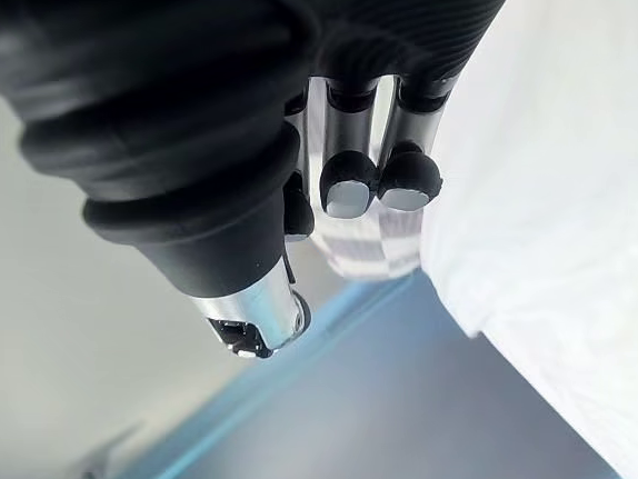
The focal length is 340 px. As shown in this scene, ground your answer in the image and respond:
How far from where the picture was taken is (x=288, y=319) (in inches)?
4.19

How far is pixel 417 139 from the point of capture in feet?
0.423

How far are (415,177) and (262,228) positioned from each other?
62 mm

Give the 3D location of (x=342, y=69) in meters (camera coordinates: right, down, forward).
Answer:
(0.006, -0.042, 0.085)

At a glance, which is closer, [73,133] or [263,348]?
[73,133]

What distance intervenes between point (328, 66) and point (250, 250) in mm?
49

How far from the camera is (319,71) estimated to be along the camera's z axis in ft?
0.279

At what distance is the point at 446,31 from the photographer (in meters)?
0.076

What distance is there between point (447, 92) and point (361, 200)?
0.142 feet

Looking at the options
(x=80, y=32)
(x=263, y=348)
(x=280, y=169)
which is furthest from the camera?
(x=263, y=348)

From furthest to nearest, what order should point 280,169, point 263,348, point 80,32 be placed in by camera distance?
point 263,348
point 280,169
point 80,32

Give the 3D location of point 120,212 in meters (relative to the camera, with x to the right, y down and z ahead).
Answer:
(-0.038, -0.005, 0.062)

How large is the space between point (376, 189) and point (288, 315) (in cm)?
5.3

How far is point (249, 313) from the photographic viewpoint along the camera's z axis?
0.093 meters

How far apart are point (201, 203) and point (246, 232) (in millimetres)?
15

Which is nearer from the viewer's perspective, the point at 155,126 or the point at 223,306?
the point at 155,126

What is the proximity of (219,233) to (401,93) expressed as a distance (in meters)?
0.078

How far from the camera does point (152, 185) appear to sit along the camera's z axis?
0.057m

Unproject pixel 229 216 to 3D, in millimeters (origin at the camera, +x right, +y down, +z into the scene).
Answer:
(-16, -4, 59)

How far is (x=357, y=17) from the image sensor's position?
0.069 m

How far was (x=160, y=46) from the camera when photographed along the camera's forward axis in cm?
4.6

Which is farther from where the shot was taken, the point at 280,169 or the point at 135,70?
the point at 280,169

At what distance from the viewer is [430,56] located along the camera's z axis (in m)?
0.084
